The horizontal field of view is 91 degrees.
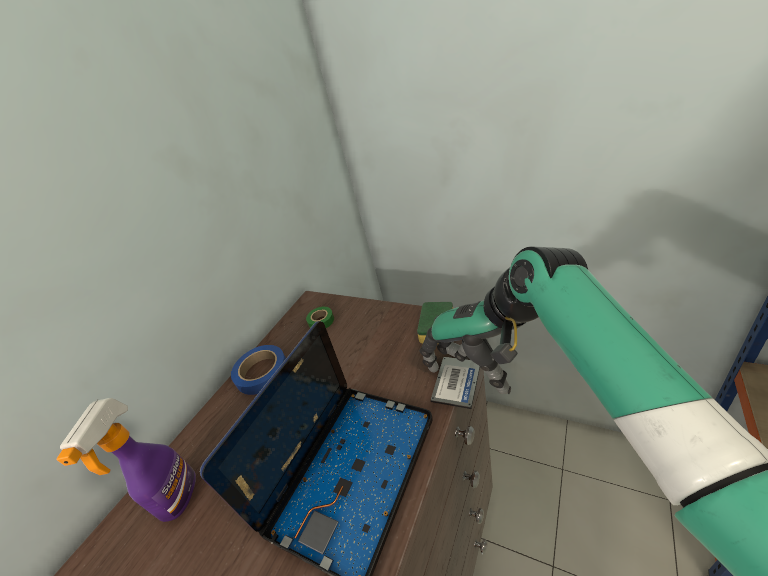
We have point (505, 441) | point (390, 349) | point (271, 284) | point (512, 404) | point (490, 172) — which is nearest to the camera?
point (390, 349)

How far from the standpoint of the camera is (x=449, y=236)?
1.140m

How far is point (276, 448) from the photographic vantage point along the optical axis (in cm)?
53.5

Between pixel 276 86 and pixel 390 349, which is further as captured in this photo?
pixel 276 86

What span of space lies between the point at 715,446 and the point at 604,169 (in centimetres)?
73.8

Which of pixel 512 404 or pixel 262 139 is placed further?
pixel 512 404

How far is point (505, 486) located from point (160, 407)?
1121 millimetres

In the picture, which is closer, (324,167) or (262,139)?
(262,139)

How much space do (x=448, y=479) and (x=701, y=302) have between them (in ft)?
2.591

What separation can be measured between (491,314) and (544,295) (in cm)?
10.9

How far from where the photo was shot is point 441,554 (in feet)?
2.327

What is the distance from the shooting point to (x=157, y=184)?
63.9 cm

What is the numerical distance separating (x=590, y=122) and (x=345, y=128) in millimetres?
610

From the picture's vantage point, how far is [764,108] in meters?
0.687

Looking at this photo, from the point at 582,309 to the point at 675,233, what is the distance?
700 millimetres

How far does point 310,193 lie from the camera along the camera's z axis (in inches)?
39.27

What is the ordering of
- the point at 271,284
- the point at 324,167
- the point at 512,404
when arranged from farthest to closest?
the point at 512,404 > the point at 324,167 > the point at 271,284

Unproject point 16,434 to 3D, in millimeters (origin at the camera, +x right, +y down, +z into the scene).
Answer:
(-491, 196, 506)

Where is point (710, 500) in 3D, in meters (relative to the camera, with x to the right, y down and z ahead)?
(0.228, 0.149, 0.265)

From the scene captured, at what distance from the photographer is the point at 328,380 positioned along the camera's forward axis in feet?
2.083

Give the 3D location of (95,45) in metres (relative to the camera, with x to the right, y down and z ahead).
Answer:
(-0.411, -0.346, 0.541)

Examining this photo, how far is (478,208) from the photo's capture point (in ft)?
3.425

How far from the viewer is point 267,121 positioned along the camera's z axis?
0.841 metres
